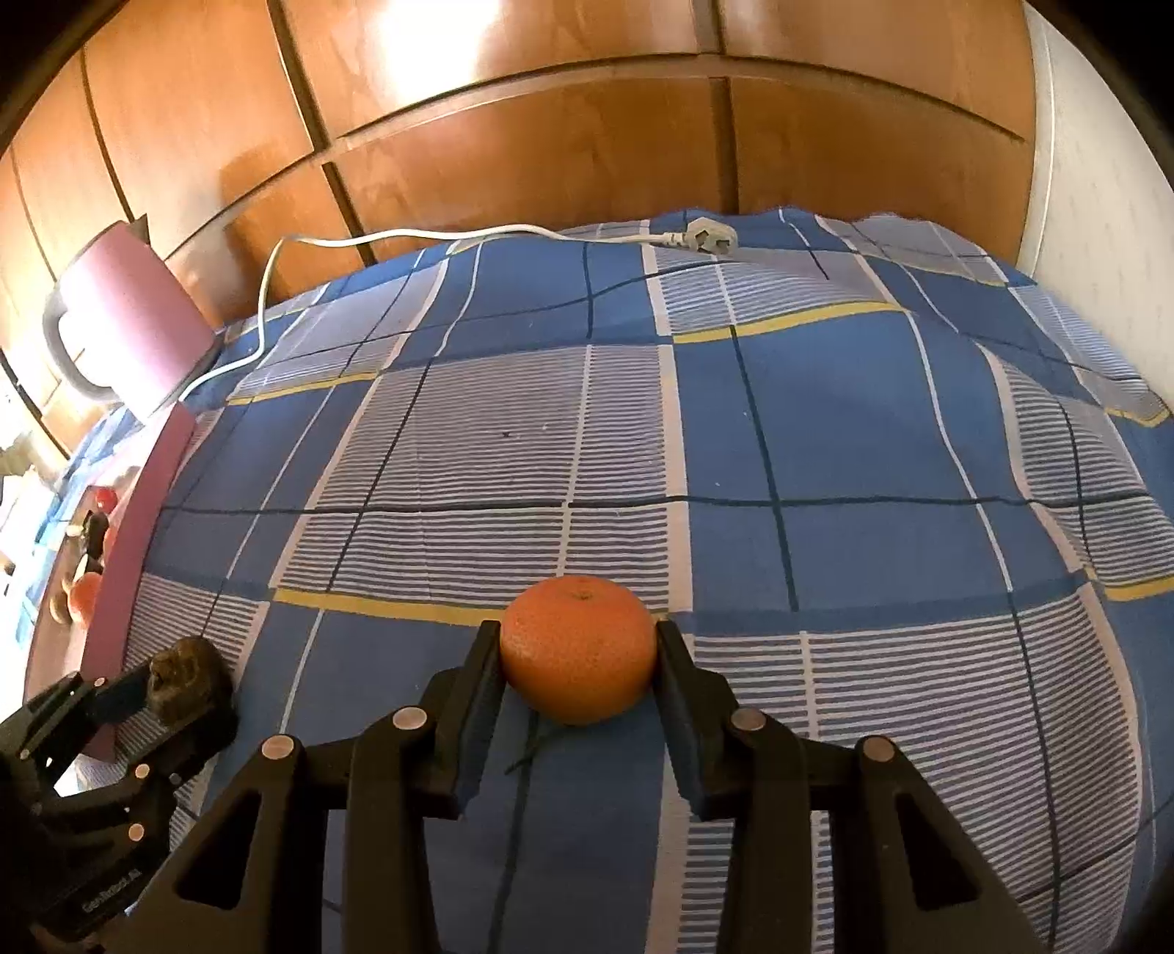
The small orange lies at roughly 9.7 centimetres from the camera.
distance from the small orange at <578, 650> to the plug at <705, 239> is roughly 27.8 centimetres
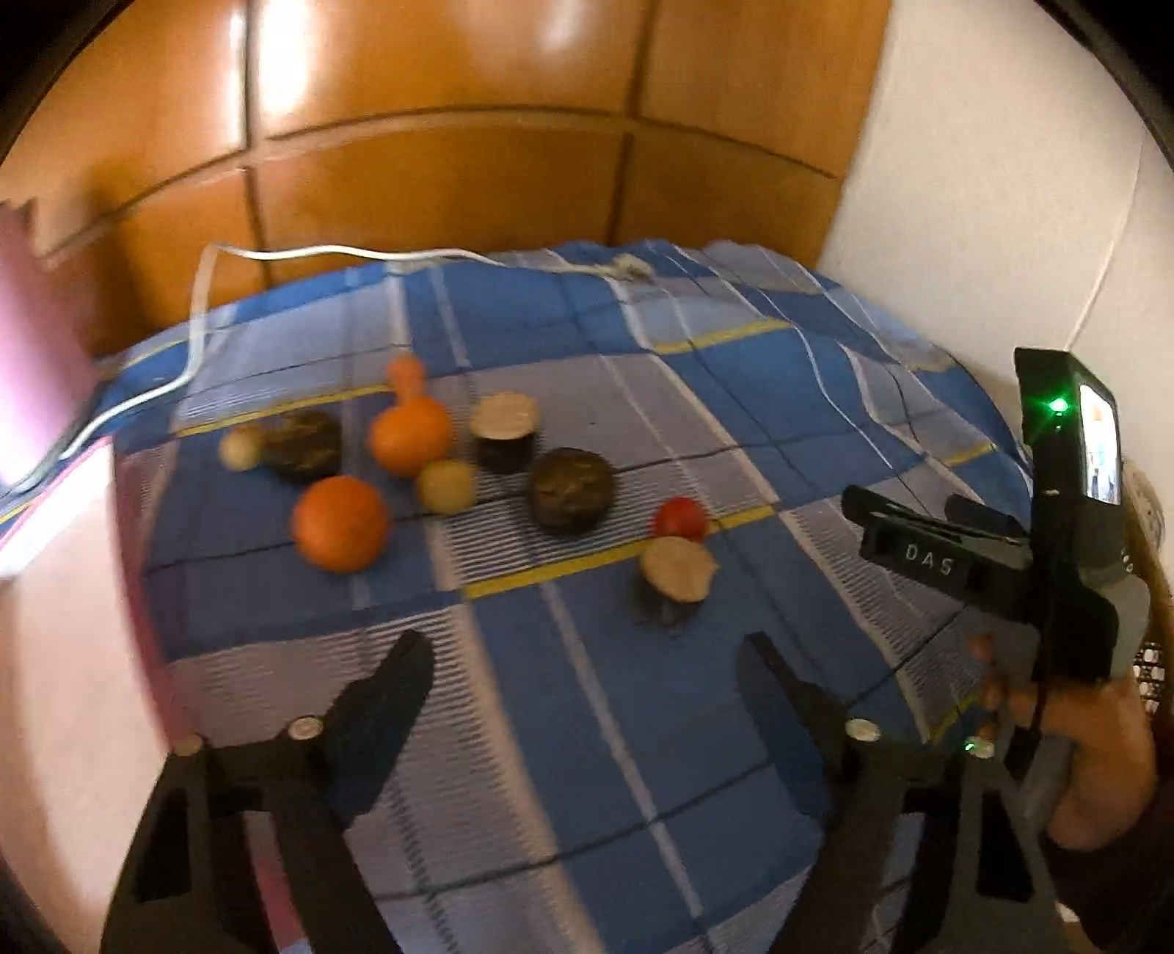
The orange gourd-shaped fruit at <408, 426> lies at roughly 19.1 centimetres from the camera.
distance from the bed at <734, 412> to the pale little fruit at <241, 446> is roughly 29.5 centimetres
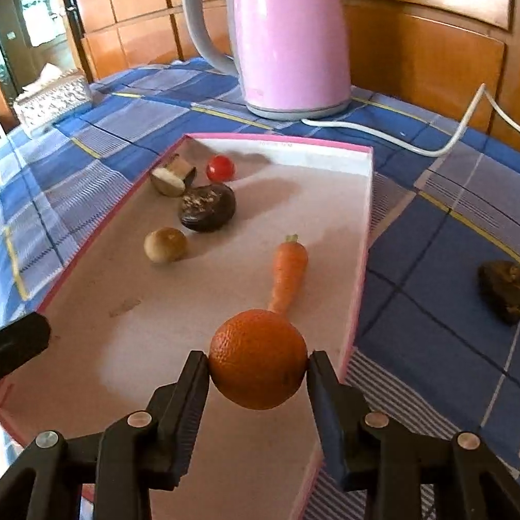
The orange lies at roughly 10.7 centimetres from the camera.
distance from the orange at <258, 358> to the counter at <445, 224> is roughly 20.4 centimetres
